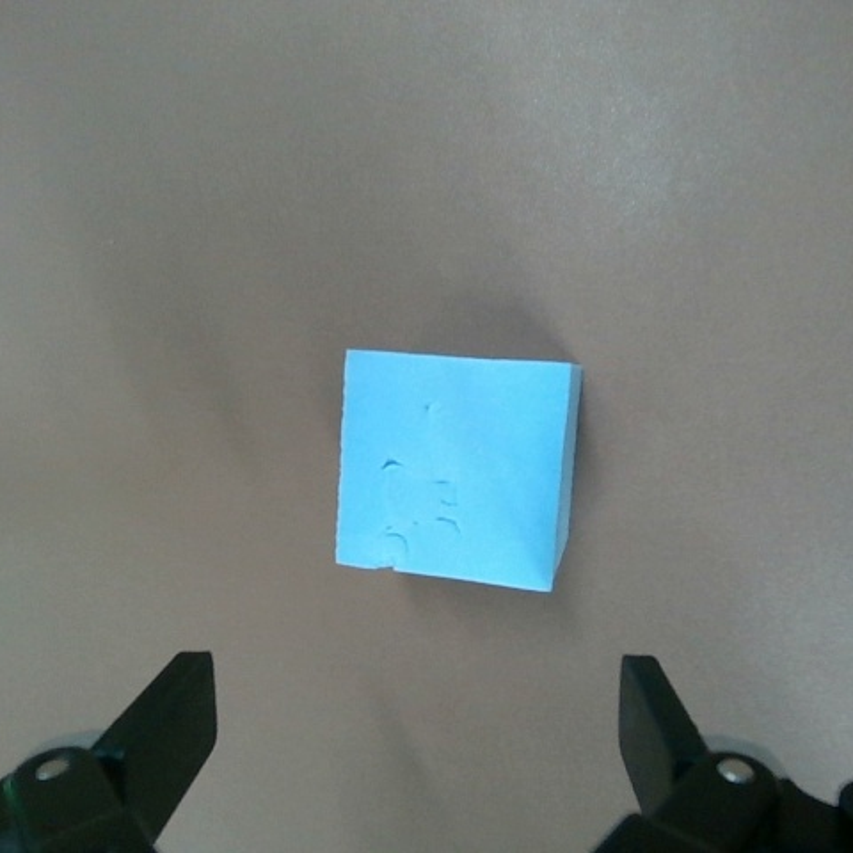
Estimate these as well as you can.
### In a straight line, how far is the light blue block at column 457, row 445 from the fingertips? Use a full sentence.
Measured at the fingertips, my distance to the light blue block at column 457, row 445 is 6.2 cm.

